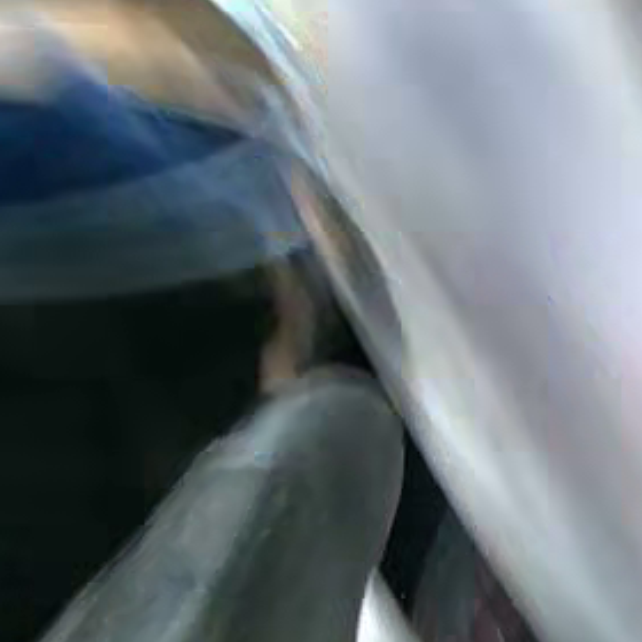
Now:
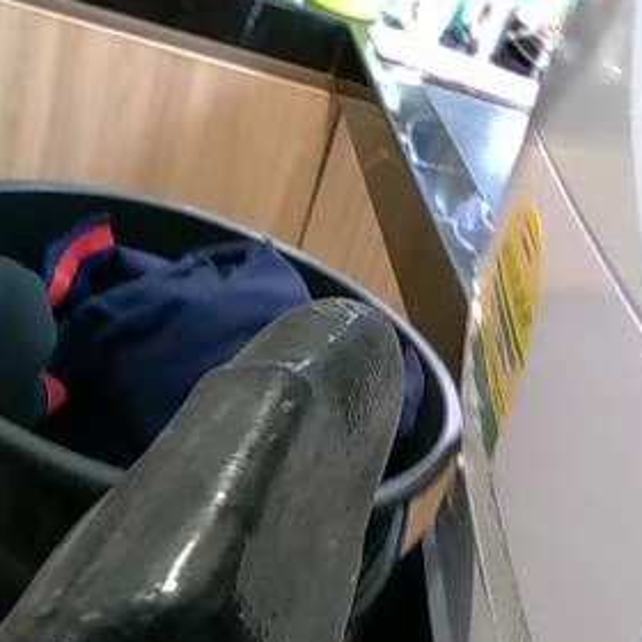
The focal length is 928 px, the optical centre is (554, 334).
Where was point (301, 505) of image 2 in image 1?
on the gripper
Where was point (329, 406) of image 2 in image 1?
on the gripper
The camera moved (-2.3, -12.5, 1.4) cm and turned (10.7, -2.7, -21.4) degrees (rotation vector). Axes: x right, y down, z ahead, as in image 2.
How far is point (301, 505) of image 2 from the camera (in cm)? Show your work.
Same point in image 1: it moves with the camera, so can't triangulate
Estimated depth ≈ 7.0 cm
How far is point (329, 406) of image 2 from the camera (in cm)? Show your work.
Same point in image 1: it moves with the camera, so can't triangulate
Estimated depth ≈ 7.8 cm
